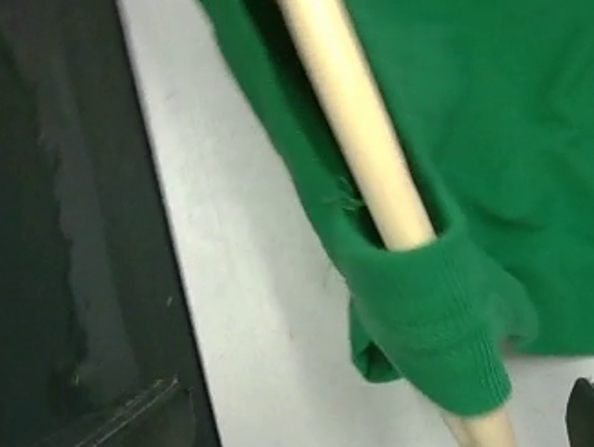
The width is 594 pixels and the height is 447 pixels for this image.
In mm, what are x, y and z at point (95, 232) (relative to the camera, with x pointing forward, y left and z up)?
(464, 124, -7)

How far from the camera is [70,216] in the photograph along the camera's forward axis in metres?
0.468

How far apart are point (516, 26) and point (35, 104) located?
0.996ft

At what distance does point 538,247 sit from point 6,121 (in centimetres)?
34.1

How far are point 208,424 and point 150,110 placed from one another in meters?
0.198

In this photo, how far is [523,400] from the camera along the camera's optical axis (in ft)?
1.350

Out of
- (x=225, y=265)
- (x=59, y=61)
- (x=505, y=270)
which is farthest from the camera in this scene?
(x=59, y=61)

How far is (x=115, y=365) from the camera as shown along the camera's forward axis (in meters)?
0.451

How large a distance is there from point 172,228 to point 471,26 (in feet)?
0.727

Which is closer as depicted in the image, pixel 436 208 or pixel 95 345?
pixel 436 208

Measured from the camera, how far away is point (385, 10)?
450 mm

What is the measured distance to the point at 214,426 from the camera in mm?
439

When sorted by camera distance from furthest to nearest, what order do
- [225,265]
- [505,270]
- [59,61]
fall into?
[59,61], [225,265], [505,270]

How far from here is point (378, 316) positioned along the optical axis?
17.0 cm

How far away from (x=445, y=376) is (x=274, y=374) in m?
0.281

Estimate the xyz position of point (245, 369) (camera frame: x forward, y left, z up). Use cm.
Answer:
(43.9, 3.1, -8.9)

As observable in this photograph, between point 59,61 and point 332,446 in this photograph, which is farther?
point 59,61

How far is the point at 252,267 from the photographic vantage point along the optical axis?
44.7 cm

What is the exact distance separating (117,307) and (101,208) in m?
0.062

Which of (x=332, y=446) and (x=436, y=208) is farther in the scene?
(x=332, y=446)

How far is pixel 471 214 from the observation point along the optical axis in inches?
16.86

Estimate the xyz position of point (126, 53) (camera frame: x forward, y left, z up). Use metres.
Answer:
(0.478, 0.105, 0.105)

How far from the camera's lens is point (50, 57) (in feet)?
1.590
